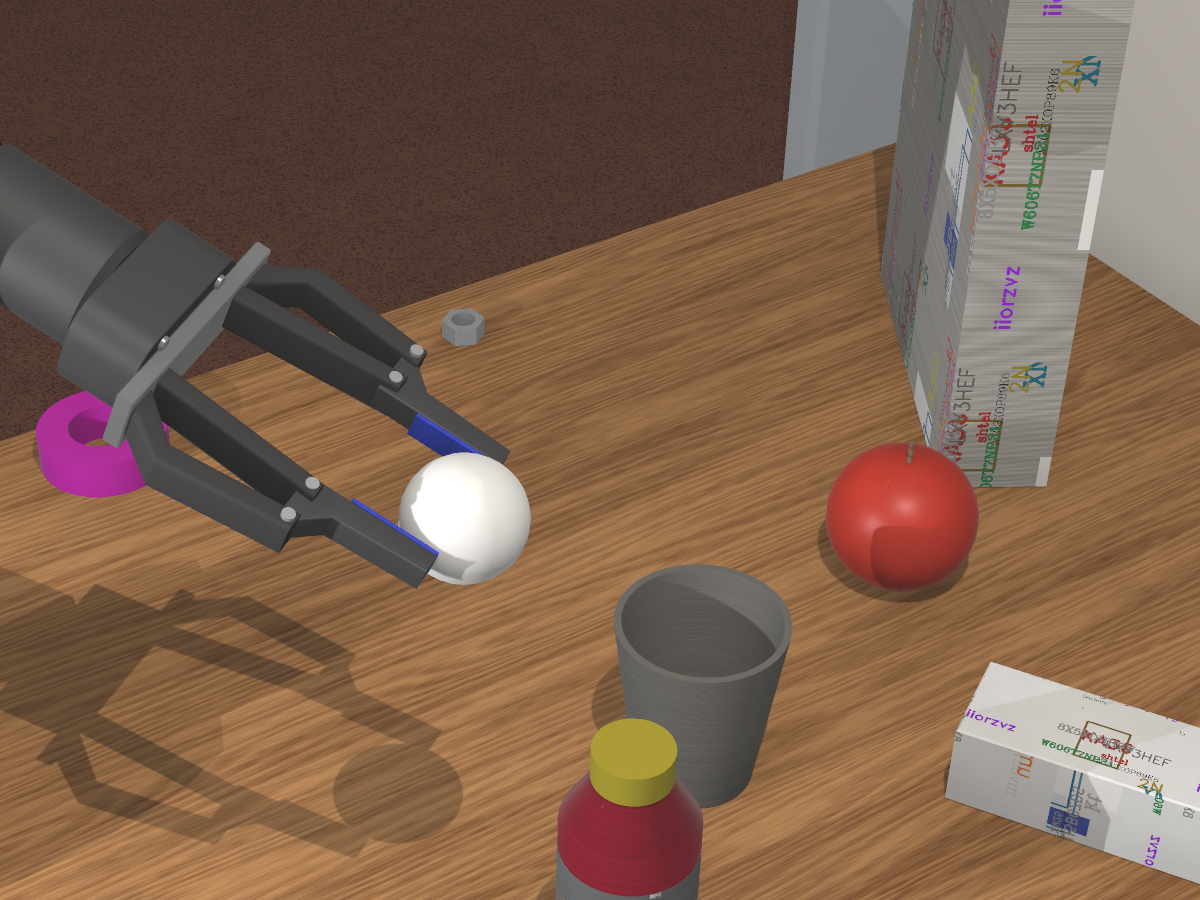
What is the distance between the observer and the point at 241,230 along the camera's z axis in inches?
109.27

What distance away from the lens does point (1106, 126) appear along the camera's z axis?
98.4cm

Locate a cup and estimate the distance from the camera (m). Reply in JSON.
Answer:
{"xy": [707, 643], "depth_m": 0.942}

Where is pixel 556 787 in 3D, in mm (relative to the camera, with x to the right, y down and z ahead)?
(-18, 138, 935)

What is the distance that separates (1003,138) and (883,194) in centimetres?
33.5

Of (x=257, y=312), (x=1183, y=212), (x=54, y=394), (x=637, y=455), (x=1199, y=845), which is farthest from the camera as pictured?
(x=54, y=394)

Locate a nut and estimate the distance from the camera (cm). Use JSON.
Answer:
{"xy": [463, 327], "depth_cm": 118.1}

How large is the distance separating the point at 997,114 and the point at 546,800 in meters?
0.35

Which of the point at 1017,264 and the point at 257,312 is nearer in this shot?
the point at 257,312

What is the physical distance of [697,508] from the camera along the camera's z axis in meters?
1.08

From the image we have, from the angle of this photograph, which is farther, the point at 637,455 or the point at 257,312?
the point at 637,455

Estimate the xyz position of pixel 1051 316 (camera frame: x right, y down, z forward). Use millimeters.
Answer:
(206, -61, 1043)

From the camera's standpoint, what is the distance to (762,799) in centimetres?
93.3

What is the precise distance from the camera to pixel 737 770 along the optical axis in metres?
0.92

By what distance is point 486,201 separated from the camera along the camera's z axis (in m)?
2.85

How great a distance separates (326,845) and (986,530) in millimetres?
356

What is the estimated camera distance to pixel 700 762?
2.973 ft

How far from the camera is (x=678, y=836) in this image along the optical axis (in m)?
0.80

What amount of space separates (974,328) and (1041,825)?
0.24m
